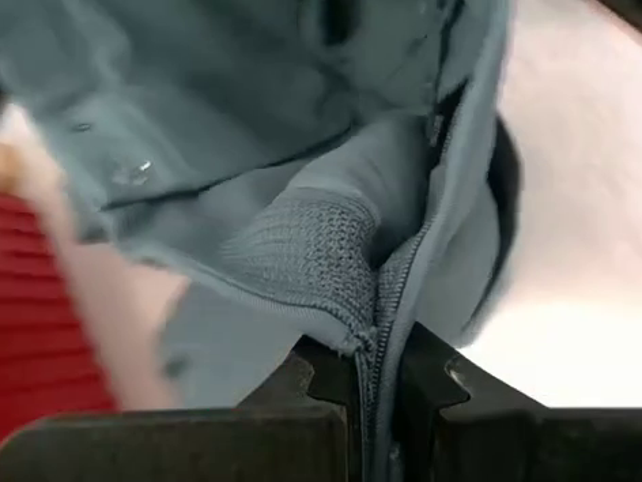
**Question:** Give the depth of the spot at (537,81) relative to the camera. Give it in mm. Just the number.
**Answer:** 292

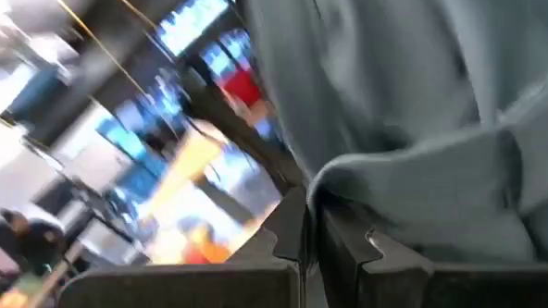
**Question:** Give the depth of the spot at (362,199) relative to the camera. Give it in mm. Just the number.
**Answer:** 100

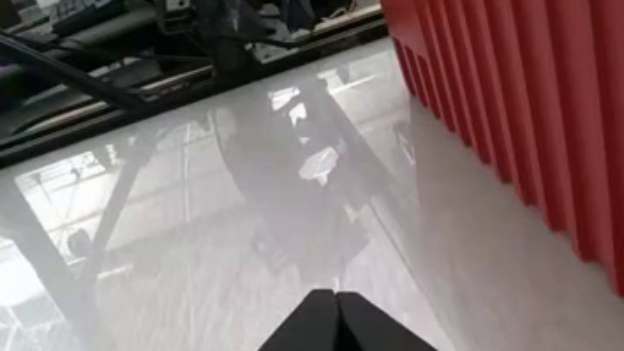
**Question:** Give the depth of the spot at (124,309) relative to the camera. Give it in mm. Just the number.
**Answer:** 377

